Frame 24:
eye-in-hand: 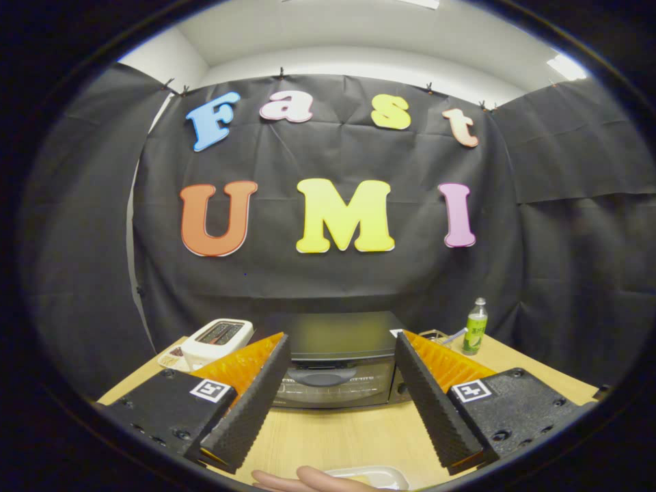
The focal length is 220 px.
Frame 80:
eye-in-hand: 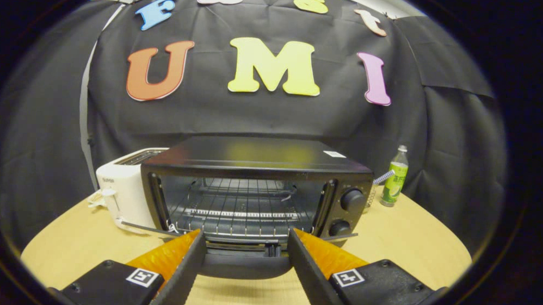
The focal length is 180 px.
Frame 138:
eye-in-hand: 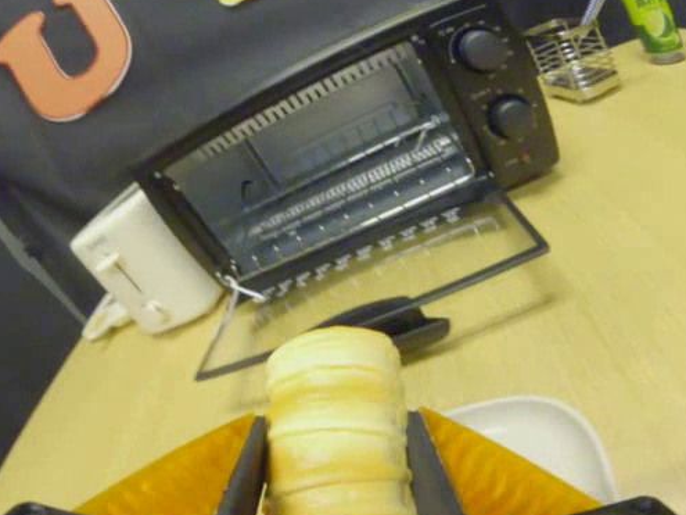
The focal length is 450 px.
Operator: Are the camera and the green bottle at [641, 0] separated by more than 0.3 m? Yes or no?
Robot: Yes
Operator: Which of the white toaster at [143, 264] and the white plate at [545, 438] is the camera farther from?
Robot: The white toaster is further.
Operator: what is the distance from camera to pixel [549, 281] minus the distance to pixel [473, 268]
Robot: -0.052 m.
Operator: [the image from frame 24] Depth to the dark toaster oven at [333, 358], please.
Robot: Its depth is about 0.311 m.
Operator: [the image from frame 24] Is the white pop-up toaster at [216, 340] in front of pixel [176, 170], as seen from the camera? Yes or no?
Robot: Yes
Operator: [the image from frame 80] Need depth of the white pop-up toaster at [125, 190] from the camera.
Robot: Estimated at 0.223 m.
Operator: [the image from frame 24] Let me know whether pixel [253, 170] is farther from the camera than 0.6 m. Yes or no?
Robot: Yes
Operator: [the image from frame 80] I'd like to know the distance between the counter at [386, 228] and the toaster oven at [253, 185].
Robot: Just about 0.360 m.
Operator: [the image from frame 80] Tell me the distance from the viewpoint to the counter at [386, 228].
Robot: I'd say 0.326 m.
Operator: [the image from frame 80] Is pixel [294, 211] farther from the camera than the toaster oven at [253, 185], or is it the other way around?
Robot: The toaster oven at [253, 185] is further away.
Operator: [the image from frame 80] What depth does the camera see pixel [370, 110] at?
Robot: I'd say 0.670 m.
